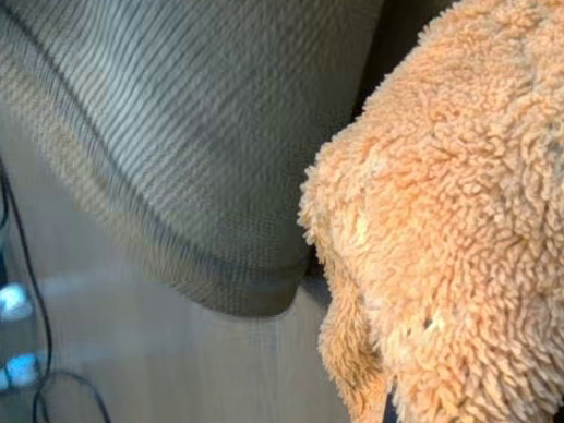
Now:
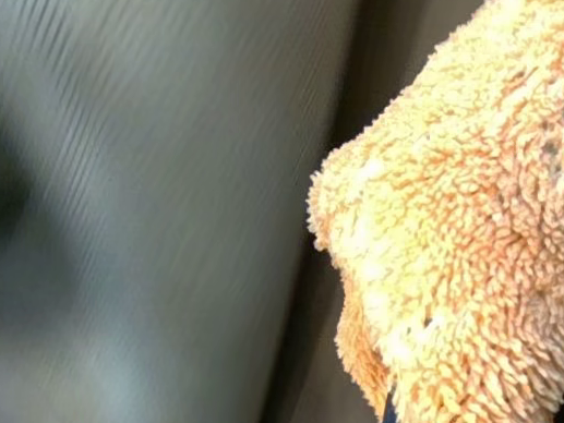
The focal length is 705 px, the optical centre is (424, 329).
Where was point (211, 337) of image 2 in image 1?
[283, 47]
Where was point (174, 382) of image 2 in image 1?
[229, 120]
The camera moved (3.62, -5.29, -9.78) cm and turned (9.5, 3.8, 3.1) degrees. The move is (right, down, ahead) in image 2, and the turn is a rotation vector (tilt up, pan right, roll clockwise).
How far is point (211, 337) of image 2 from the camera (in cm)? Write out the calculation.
In image 1: (283, 47)
Lens distortion: small
Corrected for the turn = (283, 47) rotated by (-9.5, -3.8, -3.1) degrees = (230, 181)
Parallax in y = 181 - 337 = -156 px
Pixels from centre = 181 - 329 = -148 px
Depth = (focal length * move down - pixels from centre * move ahead) / parallax = (705 * (-5.29) - (-148) * (-9.78)) / (-156) = (-3729.45 - 1447.44) / (-156) = -5176.89 / (-156) = 33.2 cm
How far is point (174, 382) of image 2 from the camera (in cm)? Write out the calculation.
In image 1: (229, 120)
Lens distortion: small
Corrected for the turn = (229, 120) rotated by (-9.5, -3.8, -3.1) degrees = (177, 251)
Parallax in y = 251 - 382 = -131 px
Pixels from centre = 251 - 329 = -78 px
Depth = (focal length * move down - pixels from centre * move ahead) / parallax = (705 * (-5.29) - (-78) * (-9.78)) / (-131) = (-3729.45 - 762.84) / (-131) = -4492.29 / (-131) = 34.3 cm
